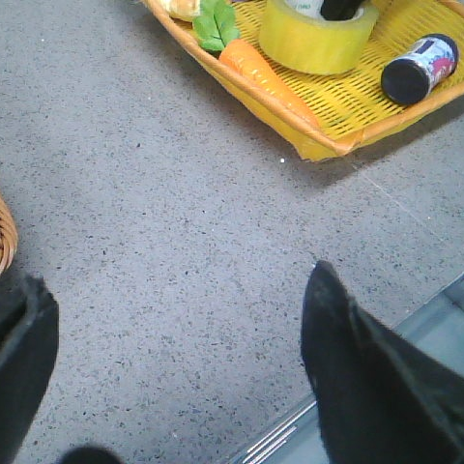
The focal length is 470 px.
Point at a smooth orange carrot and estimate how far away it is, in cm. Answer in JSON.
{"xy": [239, 55], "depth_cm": 44.7}
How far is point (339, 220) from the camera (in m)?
0.383
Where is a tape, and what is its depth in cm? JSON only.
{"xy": [311, 45], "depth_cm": 45.5}
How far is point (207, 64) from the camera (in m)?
0.409
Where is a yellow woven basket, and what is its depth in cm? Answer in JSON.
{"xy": [357, 116], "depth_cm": 46.0}
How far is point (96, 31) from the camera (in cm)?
53.1
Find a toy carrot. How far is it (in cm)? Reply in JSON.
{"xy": [215, 28], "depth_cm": 47.4}
